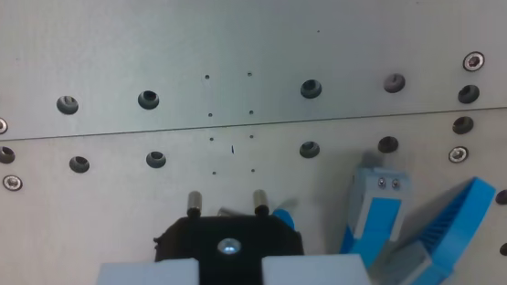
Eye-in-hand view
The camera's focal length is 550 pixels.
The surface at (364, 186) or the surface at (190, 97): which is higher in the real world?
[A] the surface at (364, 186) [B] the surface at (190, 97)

[A]

